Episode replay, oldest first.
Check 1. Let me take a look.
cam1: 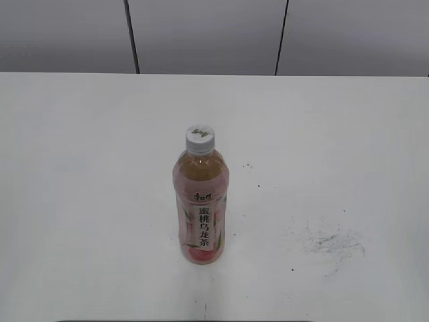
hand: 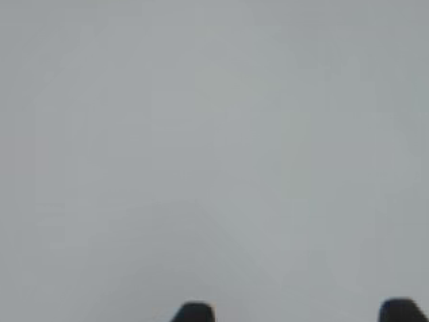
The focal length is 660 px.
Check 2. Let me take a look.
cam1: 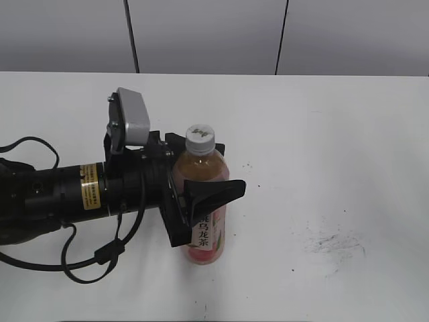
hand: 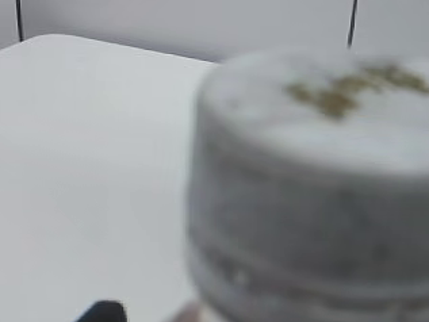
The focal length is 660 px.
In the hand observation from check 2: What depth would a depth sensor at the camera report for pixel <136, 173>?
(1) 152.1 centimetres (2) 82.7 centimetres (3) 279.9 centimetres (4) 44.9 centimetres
(4) 44.9 centimetres
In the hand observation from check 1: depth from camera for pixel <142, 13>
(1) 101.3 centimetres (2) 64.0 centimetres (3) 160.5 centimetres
(2) 64.0 centimetres
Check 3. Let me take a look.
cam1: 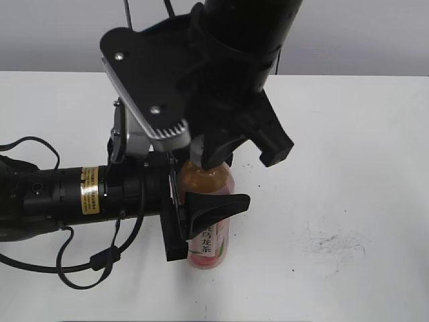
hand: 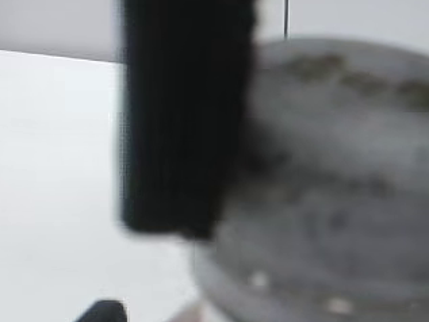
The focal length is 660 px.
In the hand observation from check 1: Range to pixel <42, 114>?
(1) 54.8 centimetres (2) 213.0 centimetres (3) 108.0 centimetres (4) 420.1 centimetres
(1) 54.8 centimetres
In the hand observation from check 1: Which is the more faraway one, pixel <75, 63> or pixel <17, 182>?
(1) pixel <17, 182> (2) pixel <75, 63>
(2) pixel <75, 63>
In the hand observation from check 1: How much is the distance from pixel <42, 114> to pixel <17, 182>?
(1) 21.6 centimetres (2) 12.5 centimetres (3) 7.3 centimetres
(3) 7.3 centimetres
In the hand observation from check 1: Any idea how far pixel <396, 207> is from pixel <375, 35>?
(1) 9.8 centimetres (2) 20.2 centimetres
(2) 20.2 centimetres
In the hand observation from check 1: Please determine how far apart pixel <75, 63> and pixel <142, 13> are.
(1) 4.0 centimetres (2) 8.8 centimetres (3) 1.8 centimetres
(2) 8.8 centimetres
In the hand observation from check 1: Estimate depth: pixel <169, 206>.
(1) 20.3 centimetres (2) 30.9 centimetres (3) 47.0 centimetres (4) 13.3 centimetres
(3) 47.0 centimetres
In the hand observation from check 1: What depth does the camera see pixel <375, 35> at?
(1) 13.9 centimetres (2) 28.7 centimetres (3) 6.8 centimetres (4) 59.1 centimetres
(4) 59.1 centimetres
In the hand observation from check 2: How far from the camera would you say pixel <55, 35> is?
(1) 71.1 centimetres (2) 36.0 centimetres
(1) 71.1 centimetres
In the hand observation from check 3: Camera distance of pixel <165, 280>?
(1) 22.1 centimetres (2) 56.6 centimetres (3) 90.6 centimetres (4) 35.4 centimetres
(4) 35.4 centimetres
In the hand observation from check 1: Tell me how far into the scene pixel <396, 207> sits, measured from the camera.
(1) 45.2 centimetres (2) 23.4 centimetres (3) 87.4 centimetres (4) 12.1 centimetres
(1) 45.2 centimetres
